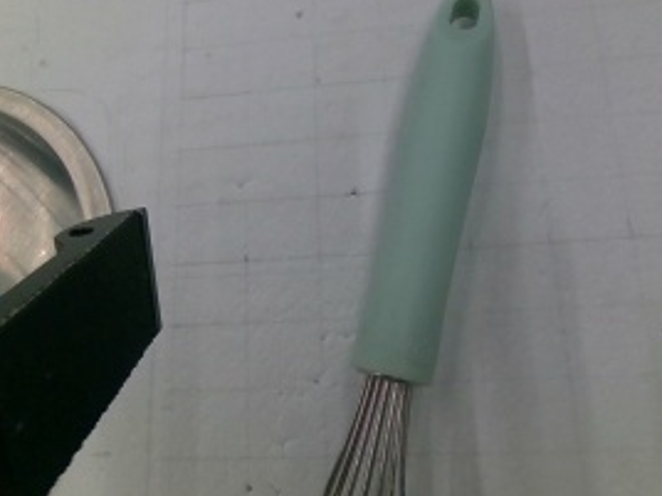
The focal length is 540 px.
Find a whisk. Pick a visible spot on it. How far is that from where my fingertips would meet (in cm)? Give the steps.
Where the fingertips would meet: pixel (404, 237), depth ≈ 11.4 cm
Whisk: pixel (448, 99), depth ≈ 15.4 cm
Forward = object depth - fingertip depth = 15.4 - 11.4 = 4.0 cm
Right of the fingertips ≈ 1.6 cm
Down from the fingertips ≈ -3.7 cm
Distance = √(forward² + right² + down²) = √(4.0² + 1.6² + (-3.7)²) = 5.7 cm
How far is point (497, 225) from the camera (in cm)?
16.5
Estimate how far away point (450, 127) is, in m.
0.152
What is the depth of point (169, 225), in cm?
17.8
